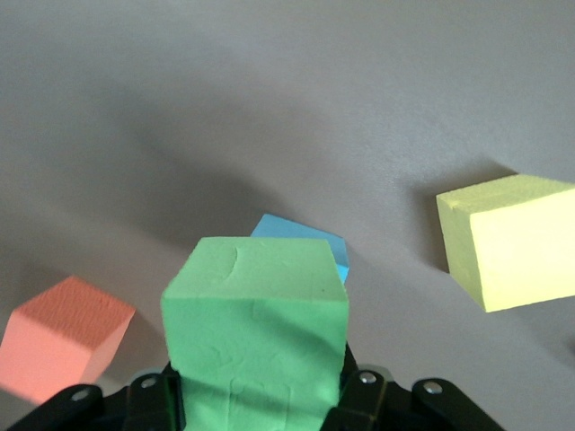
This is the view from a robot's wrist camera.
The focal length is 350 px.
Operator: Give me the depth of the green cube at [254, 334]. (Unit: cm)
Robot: 11cm
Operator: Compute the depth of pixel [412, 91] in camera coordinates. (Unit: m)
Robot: 0.23m
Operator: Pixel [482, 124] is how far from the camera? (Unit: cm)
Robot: 23cm
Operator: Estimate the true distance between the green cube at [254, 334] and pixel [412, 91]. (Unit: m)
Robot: 0.19m
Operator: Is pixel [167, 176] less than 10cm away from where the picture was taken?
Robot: no
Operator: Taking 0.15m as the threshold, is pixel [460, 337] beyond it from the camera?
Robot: yes
